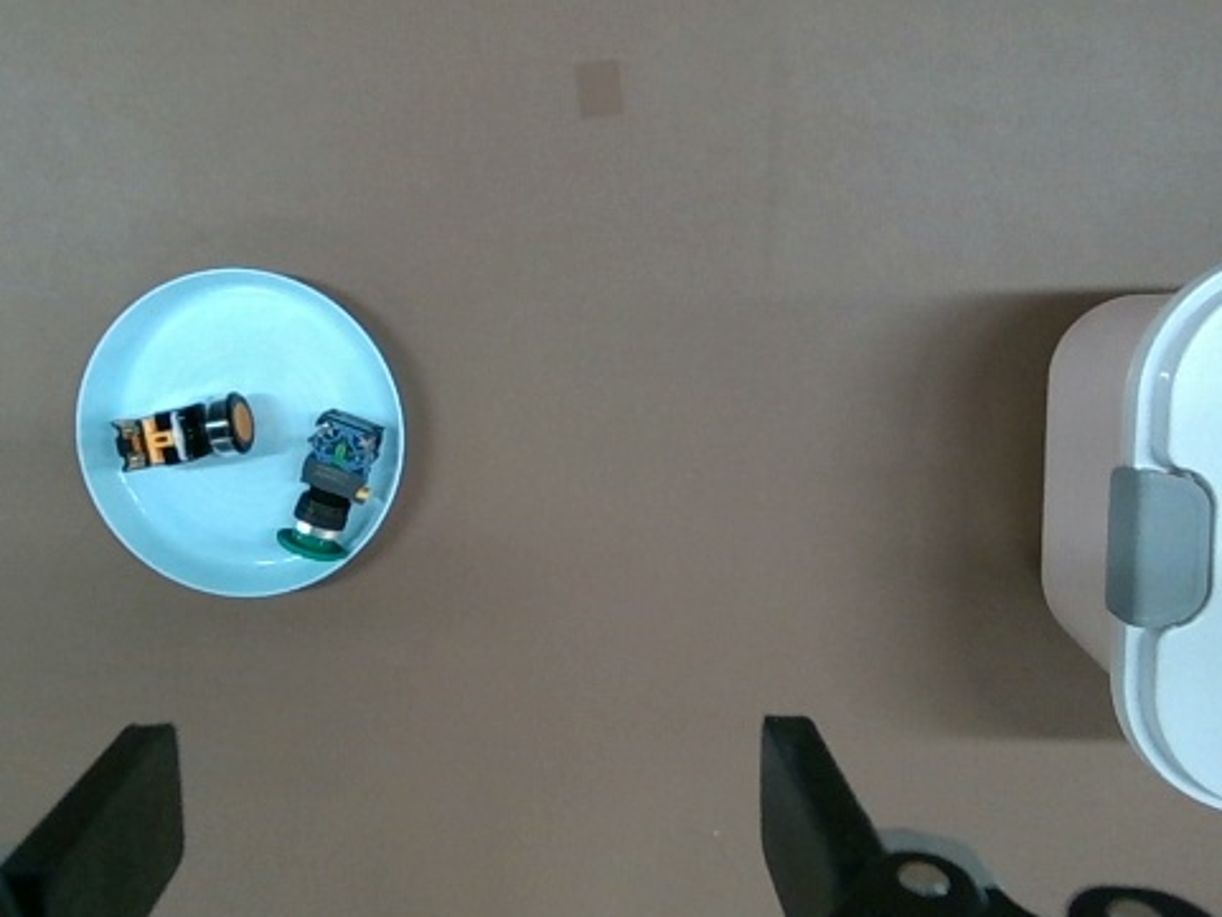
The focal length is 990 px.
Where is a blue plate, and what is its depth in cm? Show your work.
Pixel: (207, 336)
Endpoints: (77, 433), (402, 433)
Apparent size = 402 − 77 = 325 px
Real size ≈ 18.5 cm
Depth = focal length × real size / apparent size = 990 × 18.5 / 325 = 56.4 cm
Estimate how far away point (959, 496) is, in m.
0.551
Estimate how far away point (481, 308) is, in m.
0.554
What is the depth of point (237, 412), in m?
0.539
